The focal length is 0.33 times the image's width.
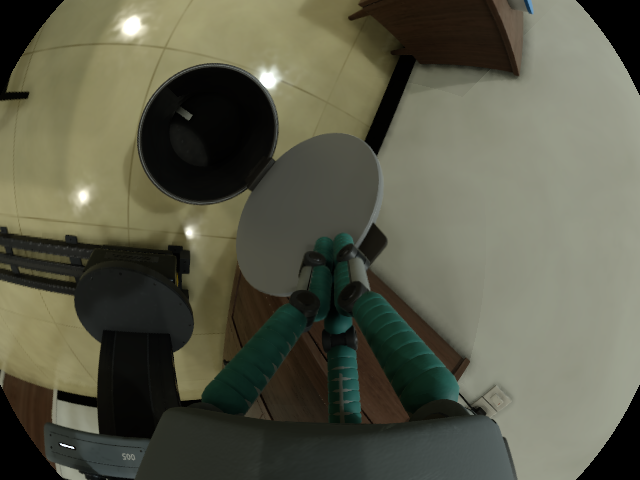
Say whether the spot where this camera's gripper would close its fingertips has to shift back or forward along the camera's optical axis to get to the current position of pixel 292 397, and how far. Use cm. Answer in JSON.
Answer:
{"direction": "forward", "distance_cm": 23.5}

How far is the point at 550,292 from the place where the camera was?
0.284 m

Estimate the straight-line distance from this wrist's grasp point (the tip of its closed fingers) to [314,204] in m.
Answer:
0.101

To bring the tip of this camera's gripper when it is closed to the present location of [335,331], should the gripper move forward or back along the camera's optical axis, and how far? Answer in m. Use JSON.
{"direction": "back", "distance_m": 0.062}

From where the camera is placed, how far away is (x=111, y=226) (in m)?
0.478

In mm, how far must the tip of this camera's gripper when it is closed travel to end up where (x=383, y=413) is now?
307

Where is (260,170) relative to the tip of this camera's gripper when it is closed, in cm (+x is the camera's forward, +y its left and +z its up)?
(18.5, 11.7, 13.4)

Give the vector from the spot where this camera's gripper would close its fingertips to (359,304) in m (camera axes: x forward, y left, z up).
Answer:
(-0.083, -0.004, -0.016)

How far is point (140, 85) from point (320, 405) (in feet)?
3.048

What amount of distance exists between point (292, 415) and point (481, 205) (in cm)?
75.0

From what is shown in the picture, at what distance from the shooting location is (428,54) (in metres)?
0.493

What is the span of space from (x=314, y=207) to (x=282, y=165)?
132mm

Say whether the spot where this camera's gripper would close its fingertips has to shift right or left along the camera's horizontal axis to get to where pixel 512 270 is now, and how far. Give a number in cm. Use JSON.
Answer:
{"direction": "right", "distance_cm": 48.7}

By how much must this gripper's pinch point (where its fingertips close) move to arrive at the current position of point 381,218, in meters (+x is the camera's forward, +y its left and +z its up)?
(0.595, -0.217, 0.090)

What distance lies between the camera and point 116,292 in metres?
0.375

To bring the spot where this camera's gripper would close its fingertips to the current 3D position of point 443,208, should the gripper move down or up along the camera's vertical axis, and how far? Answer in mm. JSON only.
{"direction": "up", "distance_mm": 107}

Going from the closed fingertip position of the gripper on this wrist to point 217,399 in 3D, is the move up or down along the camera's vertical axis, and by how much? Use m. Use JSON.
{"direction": "down", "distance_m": 0.037}

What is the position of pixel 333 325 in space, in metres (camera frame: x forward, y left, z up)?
(0.105, -0.007, -0.045)

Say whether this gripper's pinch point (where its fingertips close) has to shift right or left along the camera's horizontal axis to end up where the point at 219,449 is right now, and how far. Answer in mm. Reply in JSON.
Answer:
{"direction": "left", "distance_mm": 25}

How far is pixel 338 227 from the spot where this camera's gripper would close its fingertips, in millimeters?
56
